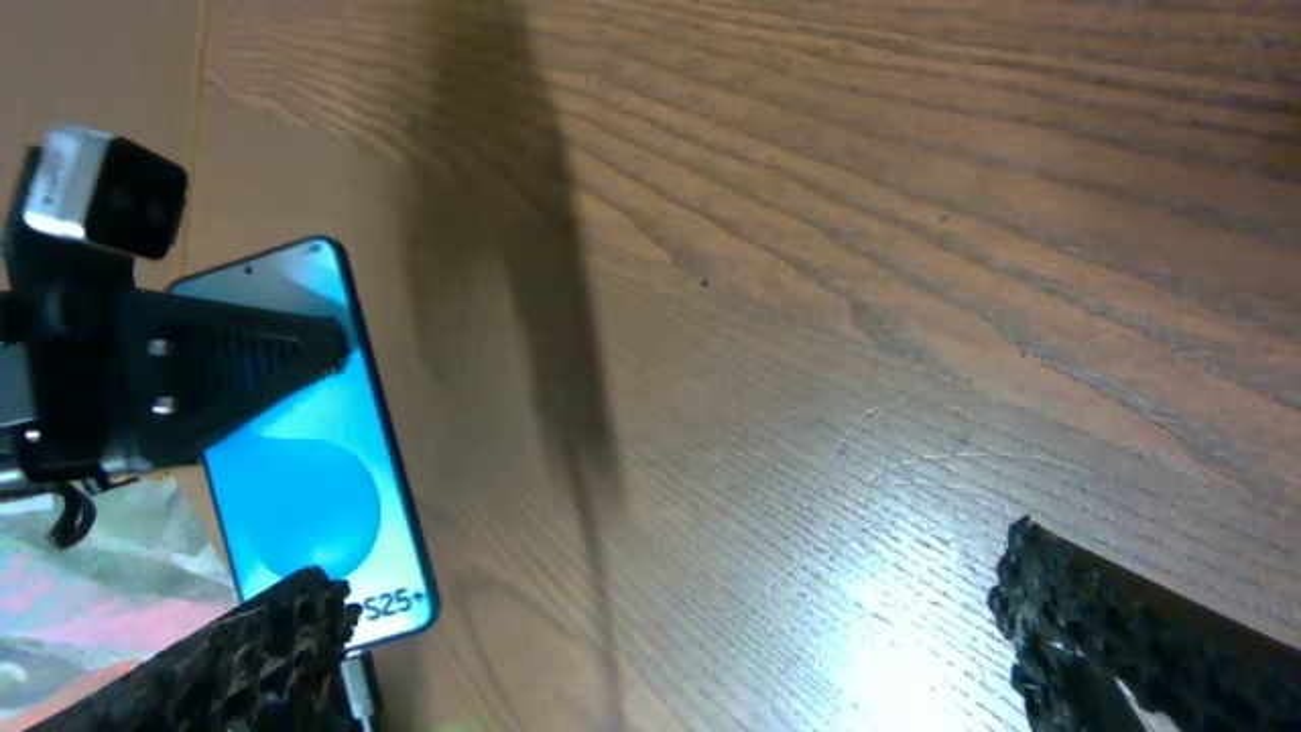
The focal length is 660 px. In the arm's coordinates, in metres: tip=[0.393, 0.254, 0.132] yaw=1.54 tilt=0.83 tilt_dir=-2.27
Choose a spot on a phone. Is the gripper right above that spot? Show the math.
Phone: at (307, 438)
Going straight down, the gripper lands at: (945, 496)
Error right in the picture ~ -0.196 m
Error up in the picture ~ 0.013 m
Picture right, in the arm's axes = (cos(yaw), sin(yaw)) = (cos(1.54), sin(1.54)) = (0.031, 1.000)
Picture up, in the arm's axes = (-sin(yaw), cos(yaw)) = (-1.000, 0.031)
Move = error right * picture right + error up * picture up = -0.196 * (0.031, 1.000) + 0.013 * (-1.000, 0.031) = (-0.019, -0.196) m
New position = tip + move = (0.393, 0.254) + (-0.019, -0.196) = (0.374, 0.058) m
Distance to move = sqrt((-0.019)**2 + (-0.196)**2) = 0.197 m
Lined up (within 0.02 m)? 0.197 >= 0.02, so no
